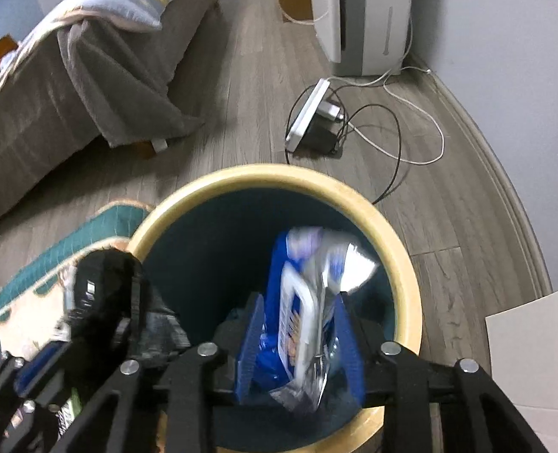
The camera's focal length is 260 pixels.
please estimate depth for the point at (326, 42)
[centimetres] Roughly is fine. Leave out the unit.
70
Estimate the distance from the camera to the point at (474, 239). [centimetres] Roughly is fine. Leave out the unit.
42
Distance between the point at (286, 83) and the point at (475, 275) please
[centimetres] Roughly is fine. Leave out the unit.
73
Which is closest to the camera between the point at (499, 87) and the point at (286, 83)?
point at (499, 87)
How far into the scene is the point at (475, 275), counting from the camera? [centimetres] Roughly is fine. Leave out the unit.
39
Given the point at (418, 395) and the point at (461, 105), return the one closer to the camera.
point at (418, 395)
